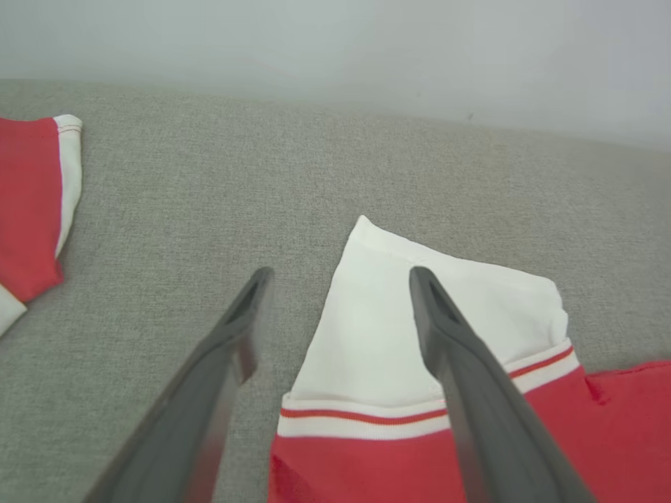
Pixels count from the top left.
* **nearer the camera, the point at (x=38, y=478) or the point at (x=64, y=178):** The point at (x=38, y=478).
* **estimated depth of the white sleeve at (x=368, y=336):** 0.180 m.
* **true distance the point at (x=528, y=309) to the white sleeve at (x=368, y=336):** 0.100 m.
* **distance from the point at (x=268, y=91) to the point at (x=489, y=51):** 0.273 m.
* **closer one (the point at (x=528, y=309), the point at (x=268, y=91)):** The point at (x=528, y=309).
